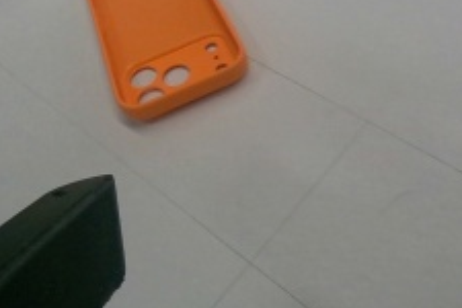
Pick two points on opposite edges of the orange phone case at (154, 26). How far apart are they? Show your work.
True size ≈ 7.6 cm
Endpoints: (103, 49), (214, 0)
Size in the image = √((214 - 103)² + (49 - 0)²) = 121 px
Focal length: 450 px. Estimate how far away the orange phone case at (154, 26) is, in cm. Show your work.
Distance = focal length × true size / size in the image = 450 × 7.6 / 121 = 28.3 cm
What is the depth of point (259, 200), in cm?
21.7
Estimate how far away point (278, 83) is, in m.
0.25
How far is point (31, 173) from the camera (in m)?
0.24
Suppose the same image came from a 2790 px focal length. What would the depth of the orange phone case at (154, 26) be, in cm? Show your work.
Distance = focal length × true size / size in the image = 2790 × 7.6 / 121 = 175.2 cm
